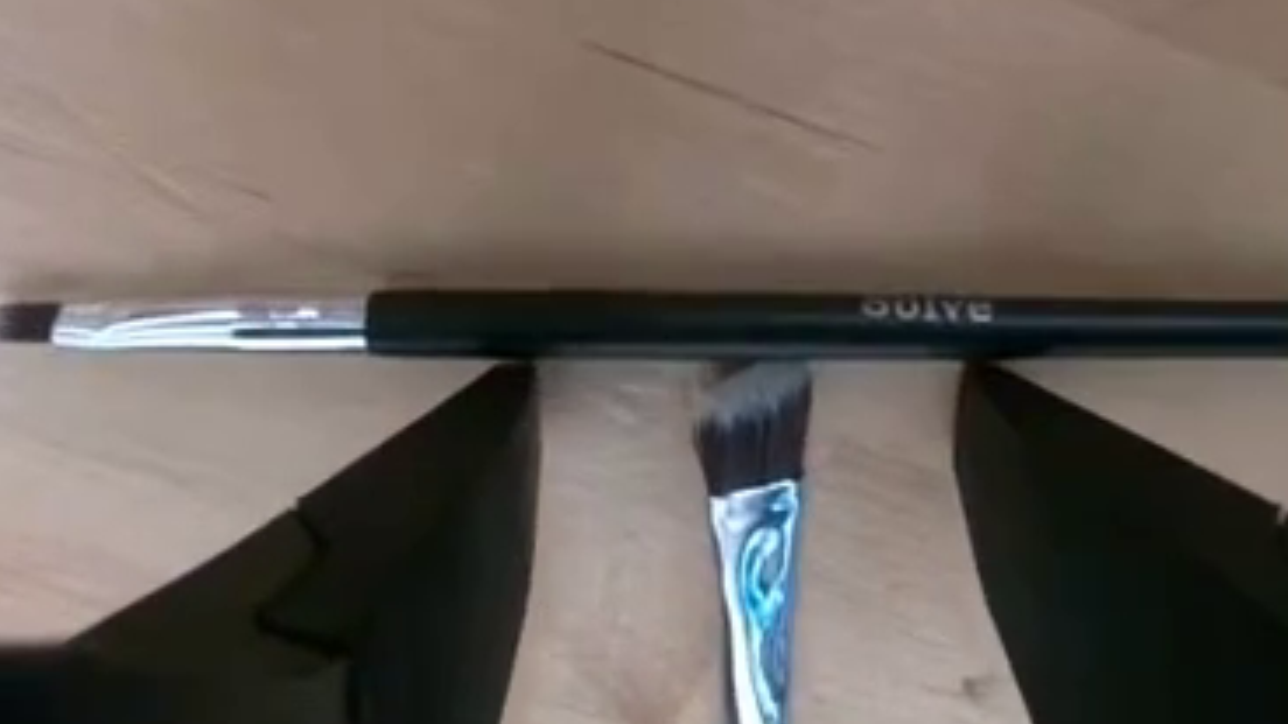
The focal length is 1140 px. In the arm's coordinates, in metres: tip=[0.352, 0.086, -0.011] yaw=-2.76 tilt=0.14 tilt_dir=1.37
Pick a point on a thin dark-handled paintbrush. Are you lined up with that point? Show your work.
Thin dark-handled paintbrush: at (750, 435)
Going straight down, the gripper lands at: (766, 415)
Gap right in the image ≈ -0.001 m
Gap up in the image ≈ -0.003 m
Image right, in the arm's axes = (cos(yaw), sin(yaw)) = (cos(-2.76), sin(-2.76)) = (-0.928, -0.372)
Image up, in the arm's axes = (-sin(yaw), cos(yaw)) = (0.372, -0.928)
Move = gap right × image right + gap up × image up = -0.001 × (-0.928, -0.372) + (-0.003) × (0.372, -0.928) = (0.000, 0.003) m
Target = tip + move = (0.352, 0.086) + (0.000, 0.003) = (0.352, 0.089) m
Distance to move = √(0.000² + 0.003²) = 0.003 m
Lined up (within 0.02 m)? 0.003 < 0.02, so yes
